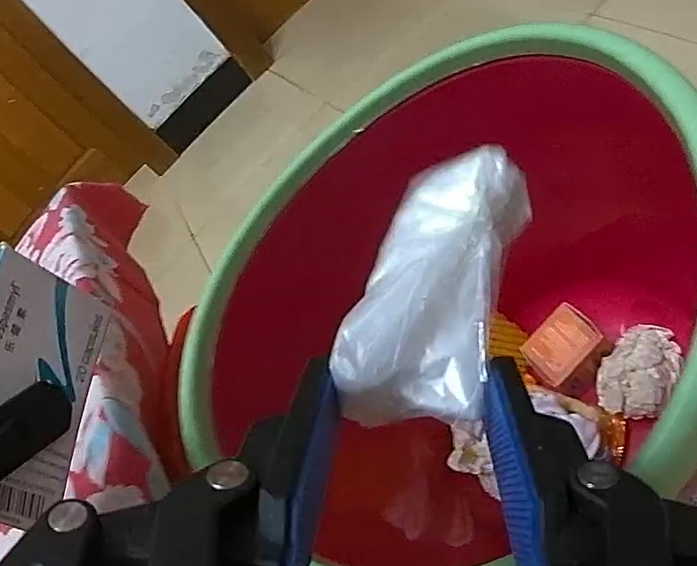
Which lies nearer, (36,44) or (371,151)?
(371,151)

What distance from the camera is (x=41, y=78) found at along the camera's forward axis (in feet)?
5.039

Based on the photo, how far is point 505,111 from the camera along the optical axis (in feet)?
0.837

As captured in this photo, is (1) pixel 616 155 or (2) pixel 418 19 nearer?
(1) pixel 616 155

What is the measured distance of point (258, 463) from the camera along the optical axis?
0.090 meters

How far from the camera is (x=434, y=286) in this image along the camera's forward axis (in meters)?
0.125

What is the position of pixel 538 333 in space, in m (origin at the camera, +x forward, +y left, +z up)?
(0.371, -0.134, -0.037)

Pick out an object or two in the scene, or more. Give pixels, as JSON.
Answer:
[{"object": "crumpled clear plastic bag", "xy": [438, 294]}]

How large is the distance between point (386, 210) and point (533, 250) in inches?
4.19

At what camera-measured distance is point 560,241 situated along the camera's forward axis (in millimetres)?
331

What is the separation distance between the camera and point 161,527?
0.229ft

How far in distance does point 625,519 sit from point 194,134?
6.006 feet

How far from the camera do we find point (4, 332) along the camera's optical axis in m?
0.151

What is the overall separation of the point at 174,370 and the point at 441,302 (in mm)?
234

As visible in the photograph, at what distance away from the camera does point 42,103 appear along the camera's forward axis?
5.230 ft

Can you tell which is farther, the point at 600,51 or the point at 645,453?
the point at 600,51

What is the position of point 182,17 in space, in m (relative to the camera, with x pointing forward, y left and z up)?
(1.505, 0.536, 0.810)

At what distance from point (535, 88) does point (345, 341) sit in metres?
0.171
